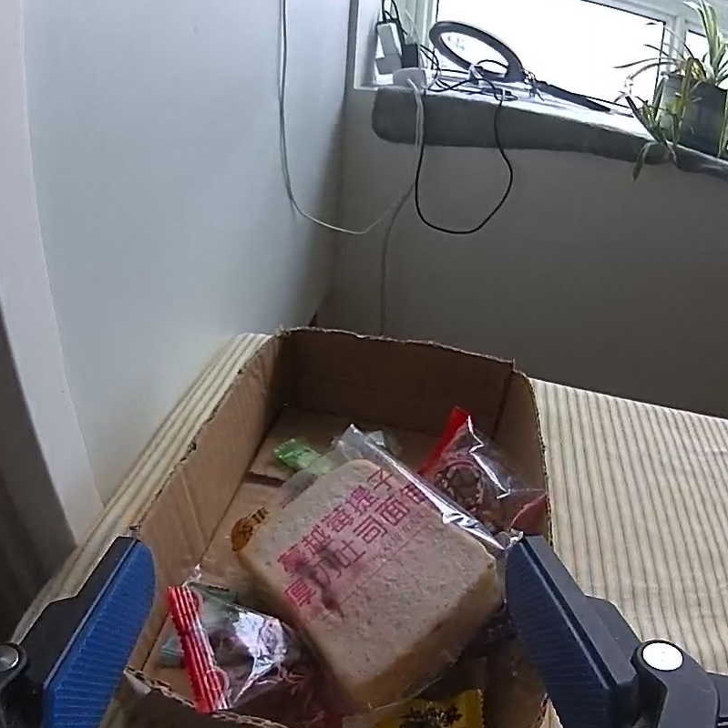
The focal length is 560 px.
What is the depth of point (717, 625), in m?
0.251
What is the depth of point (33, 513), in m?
0.281
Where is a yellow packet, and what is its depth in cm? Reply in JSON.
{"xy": [429, 723], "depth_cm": 20.0}
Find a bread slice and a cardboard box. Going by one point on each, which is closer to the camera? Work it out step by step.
Bread slice: at (388, 588), depth ≈ 21.4 cm
Cardboard box: at (312, 383), depth ≈ 39.2 cm
Depths: 21.4 < 39.2
Closer: bread slice
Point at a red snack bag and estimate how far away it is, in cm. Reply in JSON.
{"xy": [465, 469], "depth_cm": 28.5}
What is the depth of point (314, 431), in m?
0.380
